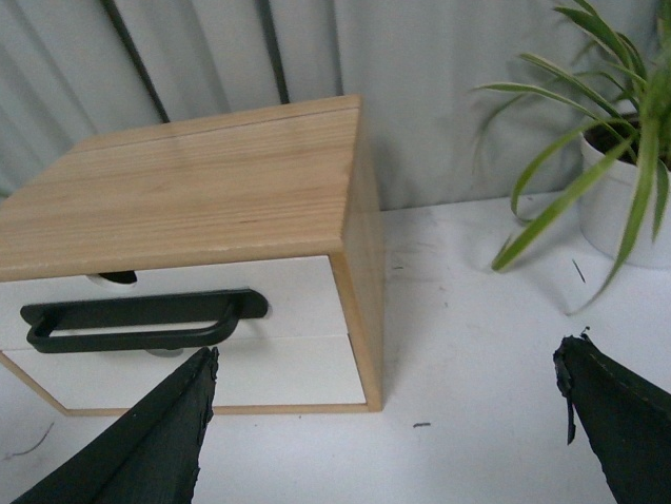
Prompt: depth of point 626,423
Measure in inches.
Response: 3.1 inches

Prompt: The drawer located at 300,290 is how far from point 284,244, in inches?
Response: 1.5 inches

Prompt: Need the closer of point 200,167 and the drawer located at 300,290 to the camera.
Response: the drawer located at 300,290

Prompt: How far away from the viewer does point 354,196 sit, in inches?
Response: 12.7 inches

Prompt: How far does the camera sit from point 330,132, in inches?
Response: 15.7 inches

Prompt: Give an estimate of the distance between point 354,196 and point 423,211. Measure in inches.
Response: 12.4 inches

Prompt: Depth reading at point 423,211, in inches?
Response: 24.2 inches

